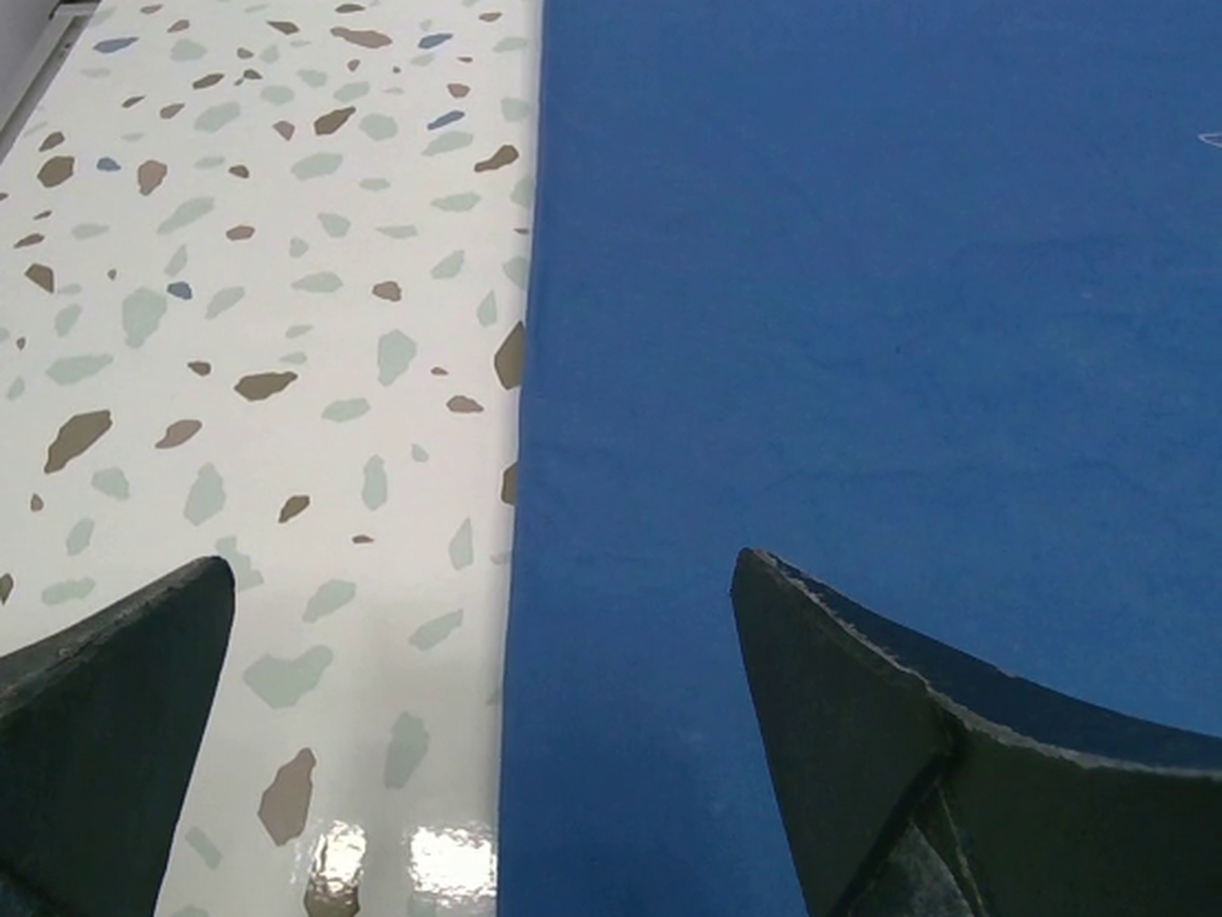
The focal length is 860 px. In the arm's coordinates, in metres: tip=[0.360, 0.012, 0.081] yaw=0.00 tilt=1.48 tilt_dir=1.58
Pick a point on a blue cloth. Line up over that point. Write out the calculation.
Blue cloth: pixel (878, 293)
Going straight down, the gripper lands at: (520, 704)
Gap right in the picture ≈ 0.113 m
Gap up in the picture ≈ 0.125 m
Picture right, in the arm's axes = (cos(yaw), sin(yaw)) = (cos(0.00), sin(0.00)) = (1.000, 0.000)
Picture up, in the arm's axes = (-sin(yaw), cos(yaw)) = (0.000, 1.000)
Move = gap right × picture right + gap up × picture up = 0.113 × (1.000, 0.000) + 0.125 × (0.000, 1.000) = (0.113, 0.125) m
Goal = tip + move = (0.360, 0.012) + (0.113, 0.125) = (0.473, 0.137) m
Distance to move = √(0.113² + 0.125²) = 0.169 m
Lined up already (within 0.02 m)? 0.169 ≥ 0.02, so no
